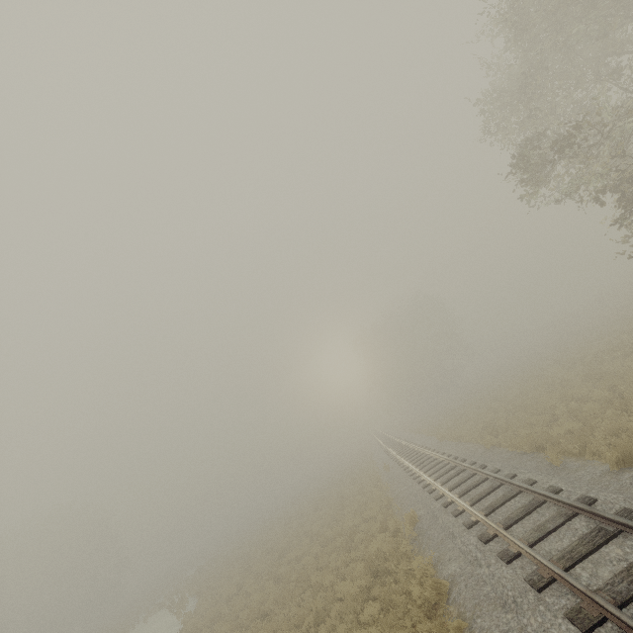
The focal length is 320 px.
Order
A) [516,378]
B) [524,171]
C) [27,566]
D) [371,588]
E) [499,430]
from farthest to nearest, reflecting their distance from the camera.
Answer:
[27,566] → [516,378] → [499,430] → [524,171] → [371,588]

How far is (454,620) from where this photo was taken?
6.80m

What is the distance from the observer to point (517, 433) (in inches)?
589

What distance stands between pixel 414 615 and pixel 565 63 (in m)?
22.3

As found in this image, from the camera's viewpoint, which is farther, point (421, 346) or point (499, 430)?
point (421, 346)

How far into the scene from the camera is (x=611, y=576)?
17.0 ft

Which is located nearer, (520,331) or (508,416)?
(508,416)

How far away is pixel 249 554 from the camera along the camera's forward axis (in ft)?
88.3

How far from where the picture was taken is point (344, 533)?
17375 millimetres

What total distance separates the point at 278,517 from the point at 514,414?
1193 inches

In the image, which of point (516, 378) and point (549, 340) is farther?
point (549, 340)

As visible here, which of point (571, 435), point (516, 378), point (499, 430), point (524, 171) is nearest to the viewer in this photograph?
point (571, 435)

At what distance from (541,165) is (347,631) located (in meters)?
17.7

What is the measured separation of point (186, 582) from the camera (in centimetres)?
3378

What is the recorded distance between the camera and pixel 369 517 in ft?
57.9

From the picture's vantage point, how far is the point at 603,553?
5680 mm
